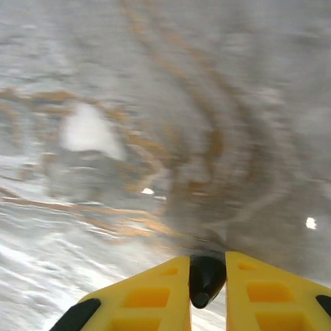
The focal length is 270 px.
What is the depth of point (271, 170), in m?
0.080
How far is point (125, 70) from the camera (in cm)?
7.7
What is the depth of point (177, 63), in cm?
7.3
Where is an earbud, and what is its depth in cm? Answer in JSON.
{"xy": [204, 281], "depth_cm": 8.8}
